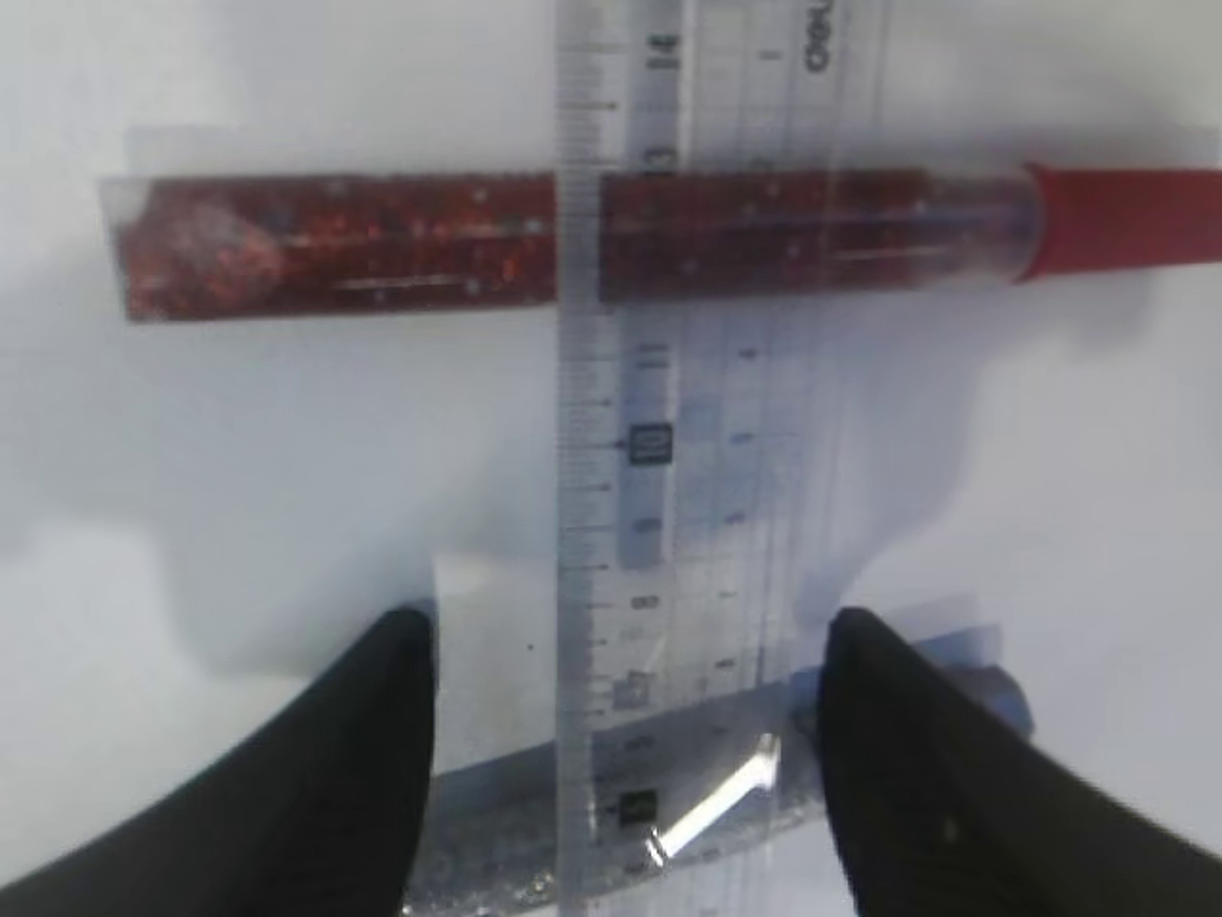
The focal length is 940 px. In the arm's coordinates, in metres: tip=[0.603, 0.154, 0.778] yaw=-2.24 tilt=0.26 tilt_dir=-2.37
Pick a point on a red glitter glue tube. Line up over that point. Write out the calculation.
Red glitter glue tube: pixel (384, 237)
Spot straight below the gripper: (613, 638)
Gap right in the picture ~ -0.025 m
Gap up in the picture ~ 0.056 m
Picture right, in the arm's axes = (cos(yaw), sin(yaw)) = (cos(-2.24), sin(-2.24)) = (-0.620, -0.784)
Picture up, in the arm's axes = (-sin(yaw), cos(yaw)) = (0.784, -0.620)
Move = gap right * picture right + gap up * picture up = -0.025 * (-0.620, -0.784) + 0.056 * (0.784, -0.620) = (0.059, -0.015) m
New position = tip + move = (0.603, 0.154) + (0.059, -0.015) = (0.662, 0.139) m
Distance to move = sqrt(0.059**2 + (-0.015)**2) = 0.061 m
Lined up already (within 0.02 m)? 0.061 >= 0.02, so no
